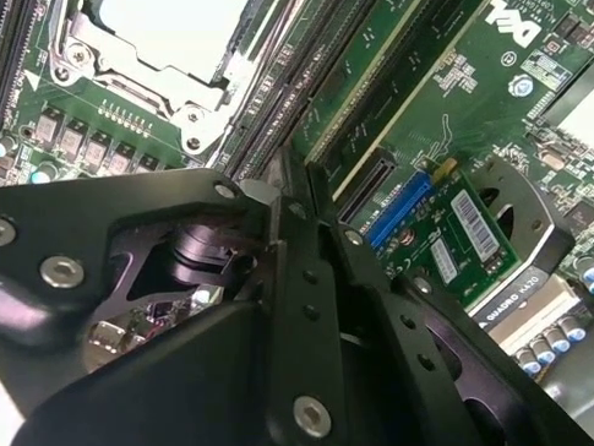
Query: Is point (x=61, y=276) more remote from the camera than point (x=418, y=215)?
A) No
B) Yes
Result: A) No
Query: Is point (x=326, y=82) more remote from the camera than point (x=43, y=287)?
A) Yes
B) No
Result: A) Yes
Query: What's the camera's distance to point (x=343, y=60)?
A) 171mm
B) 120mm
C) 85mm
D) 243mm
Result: A) 171mm
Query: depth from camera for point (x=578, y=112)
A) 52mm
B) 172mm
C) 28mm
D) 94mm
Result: B) 172mm
